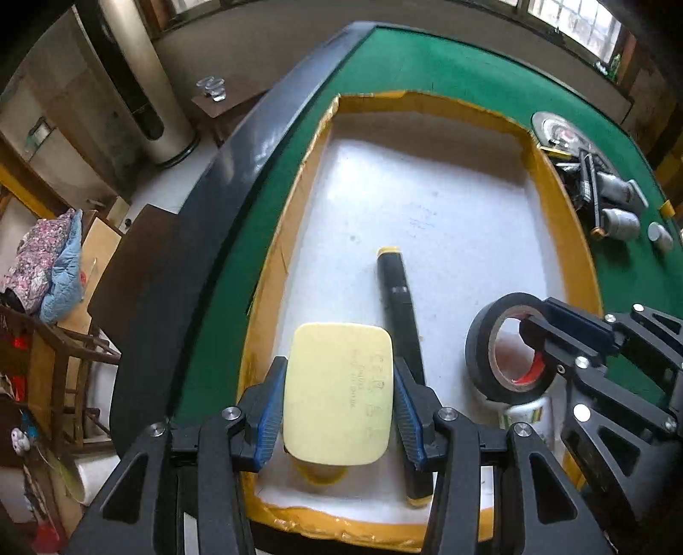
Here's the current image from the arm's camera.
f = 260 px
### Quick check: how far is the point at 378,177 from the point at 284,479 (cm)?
About 21.3 centimeters.

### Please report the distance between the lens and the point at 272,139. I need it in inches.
It's 8.2 inches away.

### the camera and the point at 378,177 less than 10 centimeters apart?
Nope.

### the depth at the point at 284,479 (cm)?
11.9 centimeters.

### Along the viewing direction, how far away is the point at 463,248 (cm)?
16.0 centimeters from the camera.

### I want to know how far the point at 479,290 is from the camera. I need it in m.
I'd estimate 0.149 meters.

